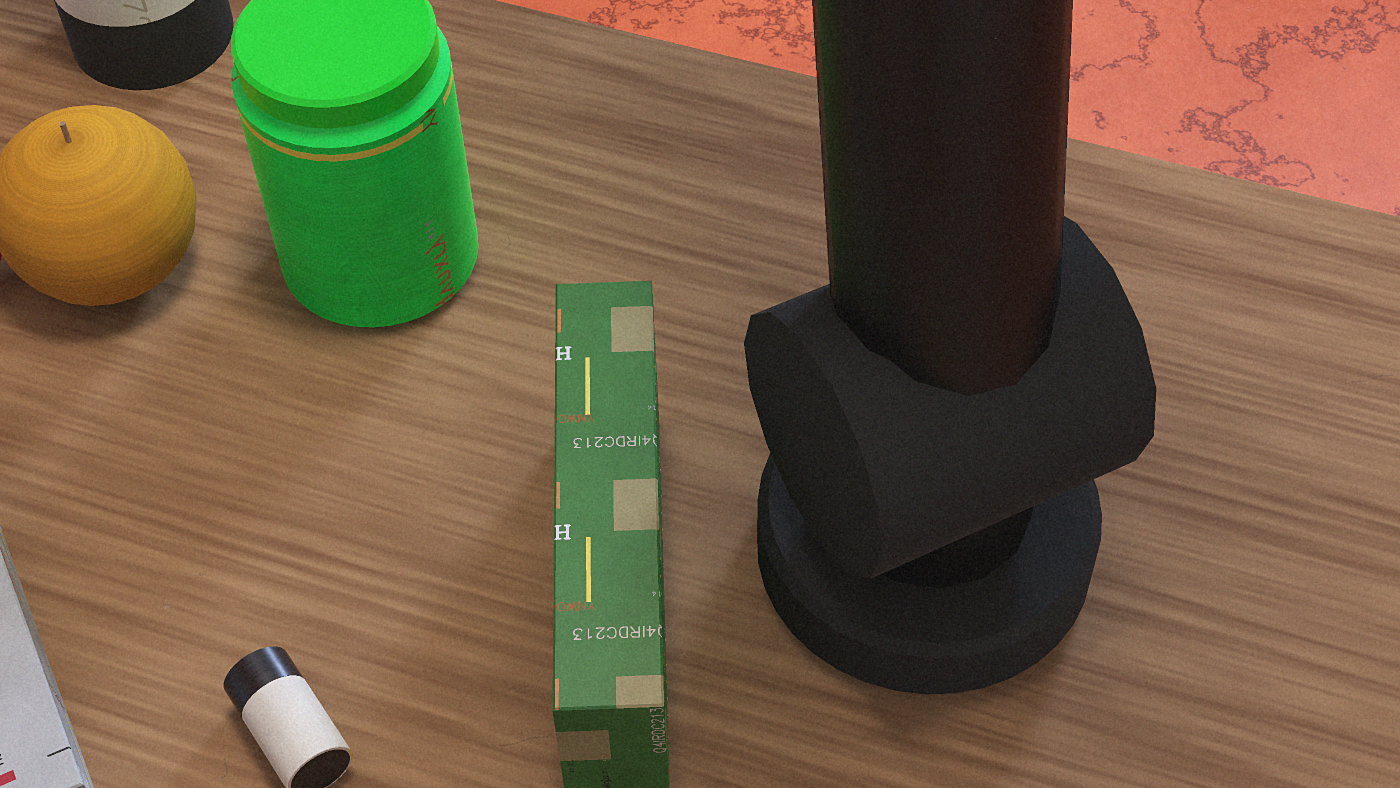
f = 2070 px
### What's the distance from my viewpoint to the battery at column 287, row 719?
The depth is 0.731 metres.

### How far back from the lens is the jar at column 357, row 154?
Approximately 0.779 metres.

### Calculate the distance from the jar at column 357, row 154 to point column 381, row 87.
The distance is about 0.029 metres.

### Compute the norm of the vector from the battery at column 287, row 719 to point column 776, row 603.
Best guess: 0.184 metres.

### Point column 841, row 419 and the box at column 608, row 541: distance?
Roughly 0.095 metres in a straight line.

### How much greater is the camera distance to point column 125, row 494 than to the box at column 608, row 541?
Point column 125, row 494 is 0.122 metres farther back.

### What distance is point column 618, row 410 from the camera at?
Close to 0.731 metres.

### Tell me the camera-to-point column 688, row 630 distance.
Its depth is about 0.780 metres.

